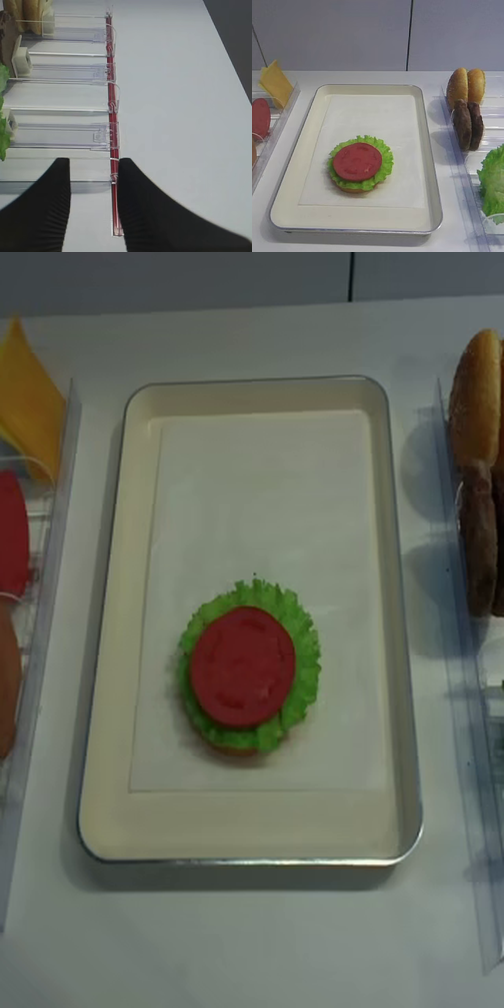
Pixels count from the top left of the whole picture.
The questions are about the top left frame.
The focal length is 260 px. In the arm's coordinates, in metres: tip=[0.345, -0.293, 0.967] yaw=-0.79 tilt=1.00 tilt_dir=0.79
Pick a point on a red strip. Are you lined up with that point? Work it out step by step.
Red strip: pixel (110, 105)
Going straight down, the gripper lands at: (95, 240)
Offset right in the image ≈ 0.021 m
Offset up in the image ≈ 0.178 m
Image right, in the arm's axes = (cos(yaw), sin(yaw)) = (cos(-0.79), sin(-0.79)) = (0.704, -0.710)
Image up, in the arm's axes = (-sin(yaw), cos(yaw)) = (0.710, 0.704)
Move = offset right × image right + offset up × image up = 0.021 × (0.704, -0.710) + 0.178 × (0.710, 0.704) = (0.141, 0.110) m
New position = tip + move = (0.345, -0.293) + (0.141, 0.110) = (0.486, -0.183) m
Distance to move = √(0.141² + 0.110²) = 0.179 m
Lined up (within 0.02 m)? 0.179 ≥ 0.02, so no
